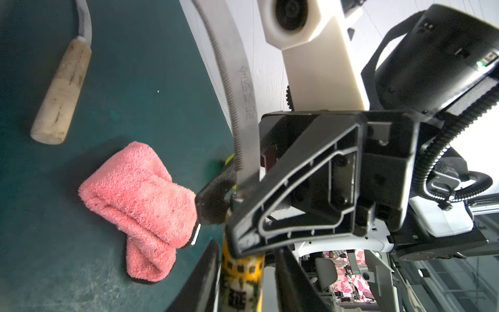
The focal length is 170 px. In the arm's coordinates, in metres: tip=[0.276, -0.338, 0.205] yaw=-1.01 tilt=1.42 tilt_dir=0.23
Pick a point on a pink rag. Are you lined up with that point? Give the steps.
Pink rag: pixel (130, 192)
Going straight down, the gripper lands at: (52, 278)
Gap right in the image ≈ 0.000 m
Gap up in the image ≈ 0.067 m
Image right, in the arm's axes = (cos(yaw), sin(yaw)) = (cos(-1.01), sin(-1.01)) = (0.532, -0.847)
Image up, in the arm's axes = (-sin(yaw), cos(yaw)) = (0.847, 0.532)
Move = gap right × image right + gap up × image up = 0.000 × (0.532, -0.847) + 0.067 × (0.847, 0.532) = (0.057, 0.036) m
Target = tip + move = (0.276, -0.338) + (0.057, 0.036) = (0.333, -0.302) m
Distance to move = √(0.057² + 0.036²) = 0.067 m
Lined up (within 0.02 m)? 0.067 ≥ 0.02, so no
